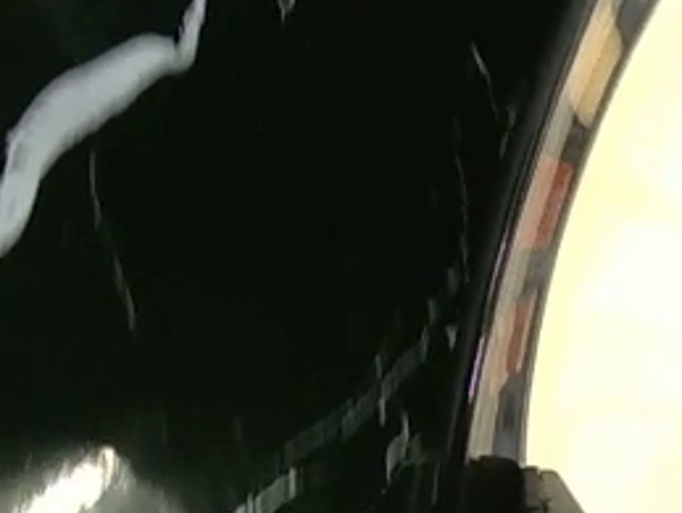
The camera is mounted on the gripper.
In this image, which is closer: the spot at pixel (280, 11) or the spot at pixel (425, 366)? spot at pixel (280, 11)
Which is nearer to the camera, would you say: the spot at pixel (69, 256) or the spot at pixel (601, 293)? spot at pixel (69, 256)
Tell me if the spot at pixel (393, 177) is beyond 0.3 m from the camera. No
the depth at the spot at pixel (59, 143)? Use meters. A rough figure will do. 0.13
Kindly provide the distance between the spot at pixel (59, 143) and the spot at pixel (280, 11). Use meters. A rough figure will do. 0.03
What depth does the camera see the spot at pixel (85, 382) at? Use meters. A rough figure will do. 0.14
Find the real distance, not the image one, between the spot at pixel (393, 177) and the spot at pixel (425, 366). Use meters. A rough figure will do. 0.04
